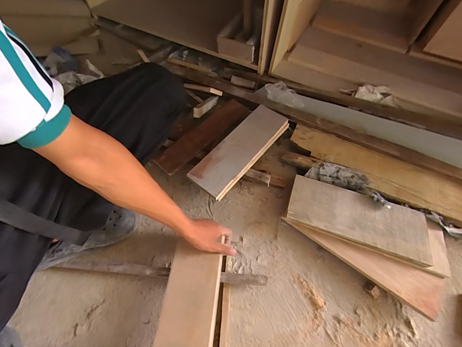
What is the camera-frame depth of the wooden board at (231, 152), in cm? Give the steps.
Edge pixels: (274, 111), (202, 188)
Actual size parallel to the image plane ~ 32.2 cm
Apparent size = sqrt((274 - 202)**2 + (188 - 111)**2) = 105 px
Focal length ~ 220 px
Distance from the camera = focal length * actual size / apparent size = 220 * 32.2 / 105 = 67.5 cm
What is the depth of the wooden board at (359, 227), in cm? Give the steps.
Edge pixels: (291, 192), (429, 242)
Actual size parallel to the image plane ~ 40.0 cm
Apparent size = sqrt((429 - 291)**2 + (242 - 192)**2) = 147 px
Distance from the camera = focal length * actual size / apparent size = 220 * 40.0 / 147 = 59.9 cm
